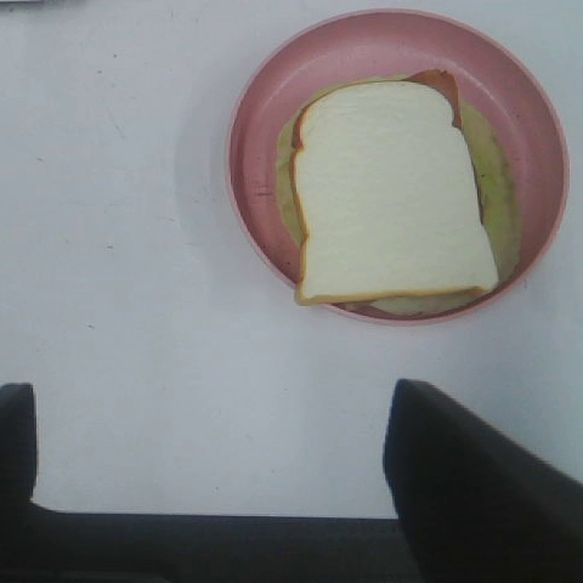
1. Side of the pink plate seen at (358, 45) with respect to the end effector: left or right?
Right.
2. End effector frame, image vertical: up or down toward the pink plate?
Up.
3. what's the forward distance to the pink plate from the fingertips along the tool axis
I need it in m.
0.330 m.
